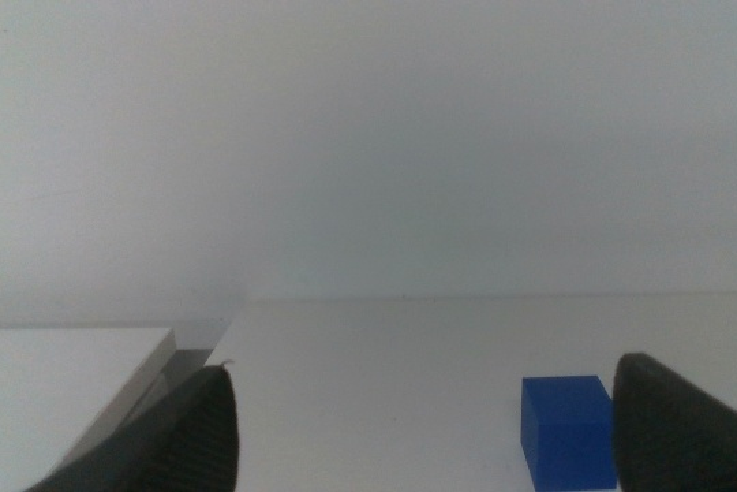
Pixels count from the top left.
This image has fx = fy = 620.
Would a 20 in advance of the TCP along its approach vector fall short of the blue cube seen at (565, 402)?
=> No
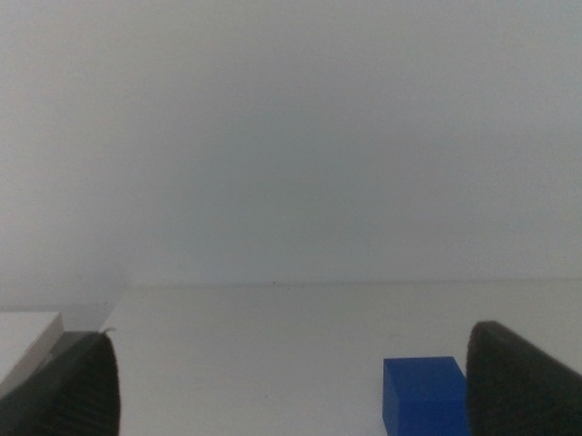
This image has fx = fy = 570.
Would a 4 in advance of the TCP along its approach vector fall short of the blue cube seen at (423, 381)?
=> Yes
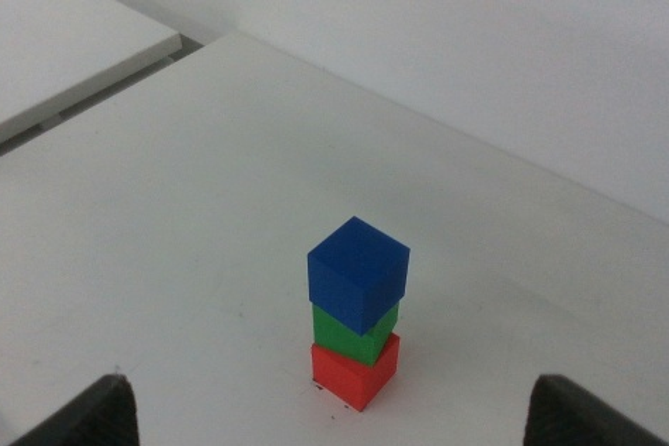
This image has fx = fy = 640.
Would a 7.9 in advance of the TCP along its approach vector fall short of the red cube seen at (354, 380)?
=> Yes
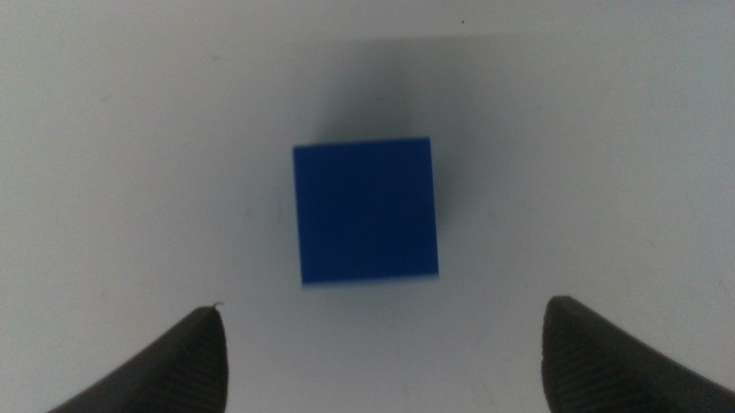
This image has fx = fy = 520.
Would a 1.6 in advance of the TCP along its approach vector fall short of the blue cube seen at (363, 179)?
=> Yes
